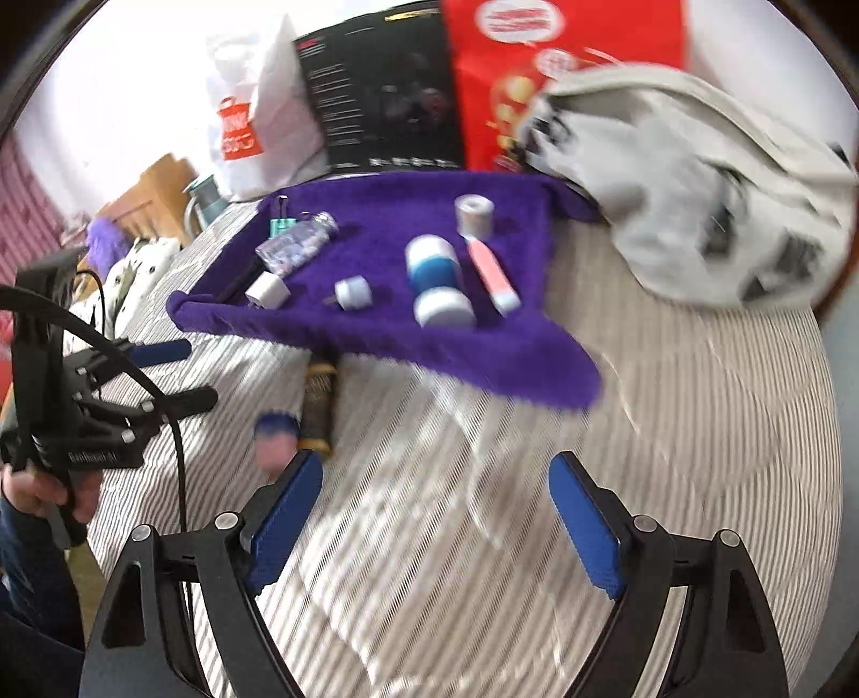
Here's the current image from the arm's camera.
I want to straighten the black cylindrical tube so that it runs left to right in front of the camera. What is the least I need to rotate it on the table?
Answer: Roughly 88 degrees
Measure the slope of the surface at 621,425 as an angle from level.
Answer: Roughly 0 degrees
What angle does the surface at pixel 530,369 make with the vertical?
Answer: Roughly 26 degrees
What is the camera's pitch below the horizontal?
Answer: Roughly 54 degrees
